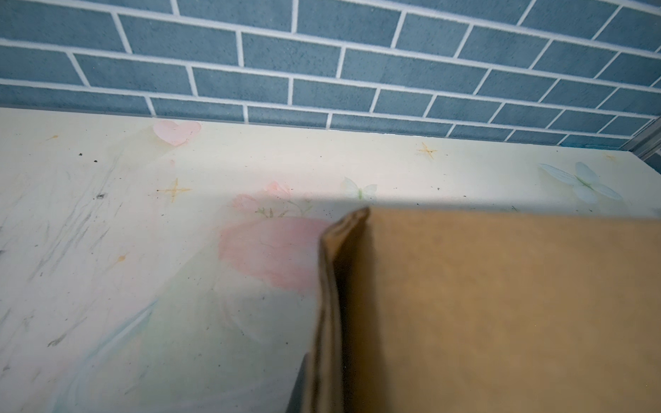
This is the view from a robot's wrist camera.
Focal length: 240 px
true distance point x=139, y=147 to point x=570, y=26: 55.3 cm.
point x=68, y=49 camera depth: 26.9 cm.
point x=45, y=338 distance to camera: 14.2 cm.
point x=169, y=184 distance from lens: 23.8 cm.
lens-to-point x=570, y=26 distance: 34.5 cm.
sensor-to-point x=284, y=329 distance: 17.4 cm.
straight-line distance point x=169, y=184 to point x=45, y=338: 14.1 cm.
